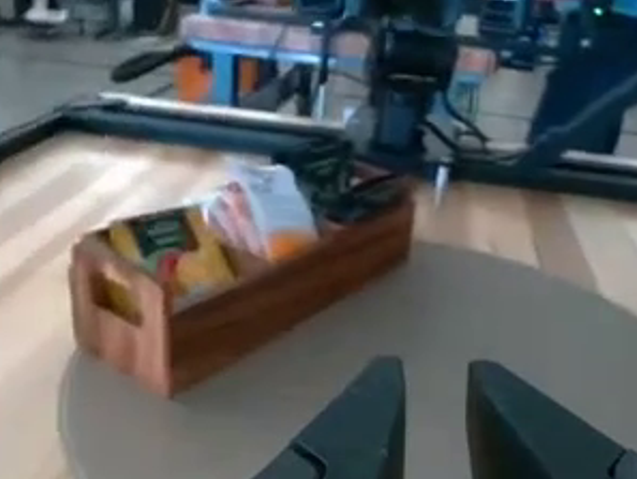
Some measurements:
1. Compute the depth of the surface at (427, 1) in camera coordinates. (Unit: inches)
20.8 inches
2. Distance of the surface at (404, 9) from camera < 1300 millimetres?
yes
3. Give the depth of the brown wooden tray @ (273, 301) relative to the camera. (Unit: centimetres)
43.0 centimetres
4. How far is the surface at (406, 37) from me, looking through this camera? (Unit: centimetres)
69.3 centimetres
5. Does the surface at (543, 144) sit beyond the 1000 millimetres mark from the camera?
no
